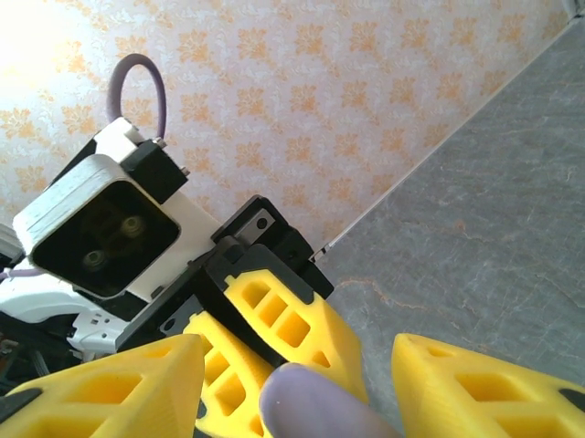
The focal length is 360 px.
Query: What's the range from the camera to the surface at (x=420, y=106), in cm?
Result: about 68.5 centimetres
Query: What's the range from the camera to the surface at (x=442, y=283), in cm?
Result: about 46.5 centimetres
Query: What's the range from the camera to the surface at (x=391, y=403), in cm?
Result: about 41.6 centimetres
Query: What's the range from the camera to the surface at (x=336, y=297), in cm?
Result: about 59.4 centimetres
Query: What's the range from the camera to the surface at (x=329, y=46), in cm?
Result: about 60.7 centimetres
